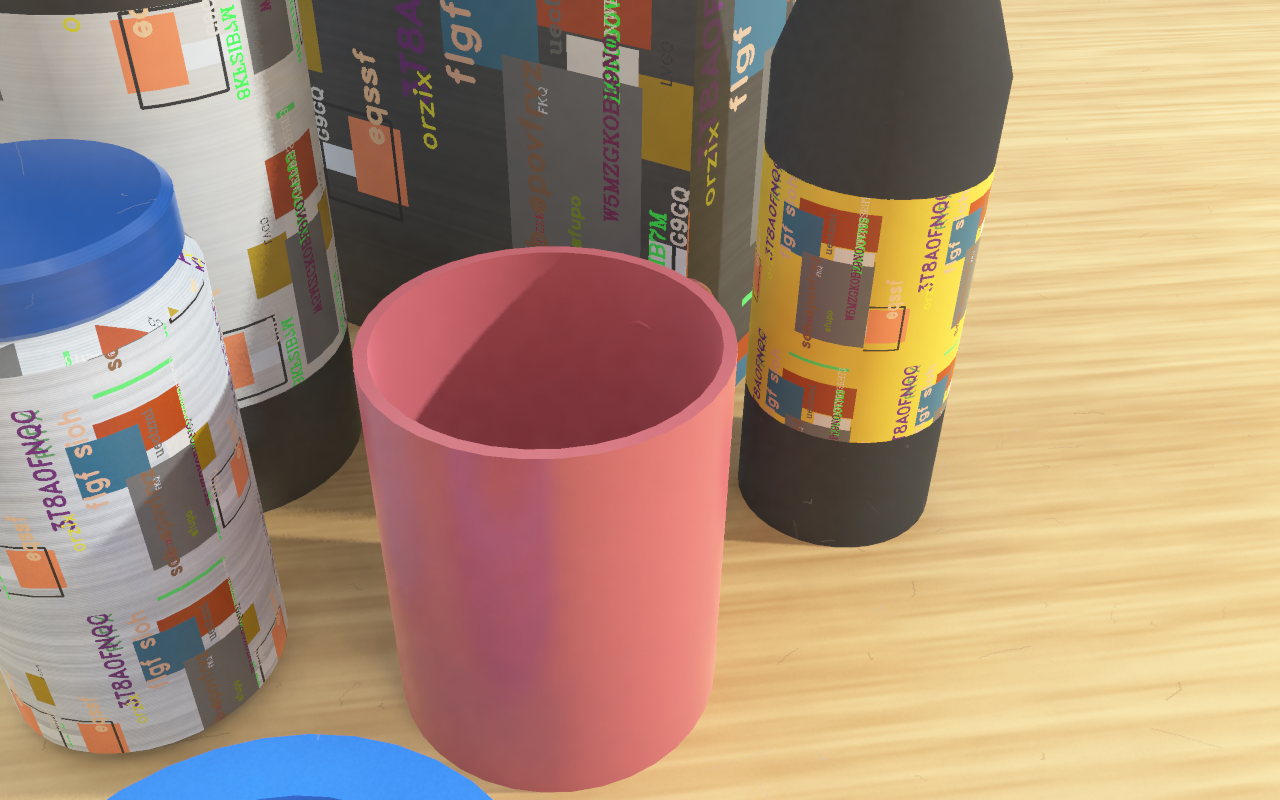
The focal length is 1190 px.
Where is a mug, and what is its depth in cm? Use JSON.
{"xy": [551, 547], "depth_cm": 24.0}
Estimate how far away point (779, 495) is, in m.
0.355
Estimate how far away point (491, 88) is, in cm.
35.8
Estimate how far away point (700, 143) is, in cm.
33.6
